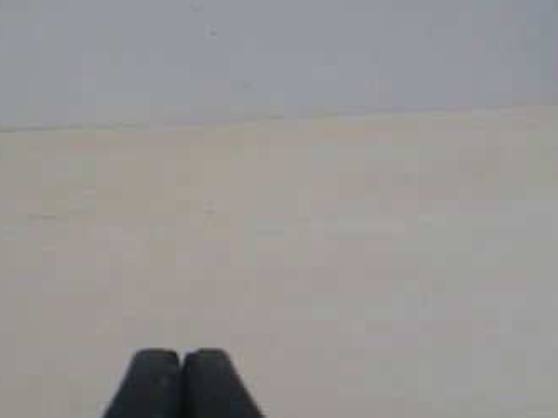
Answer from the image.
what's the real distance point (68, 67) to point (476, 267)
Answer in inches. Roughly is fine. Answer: Around 13 inches.
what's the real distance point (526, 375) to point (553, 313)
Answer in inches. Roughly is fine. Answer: Around 2 inches.
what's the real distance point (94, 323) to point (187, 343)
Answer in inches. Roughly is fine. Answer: Around 2 inches.
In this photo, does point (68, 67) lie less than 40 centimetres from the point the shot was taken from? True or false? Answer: False.
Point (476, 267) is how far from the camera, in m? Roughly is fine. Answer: Around 0.53 metres.
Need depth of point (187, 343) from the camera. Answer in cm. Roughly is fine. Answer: Around 45 centimetres.
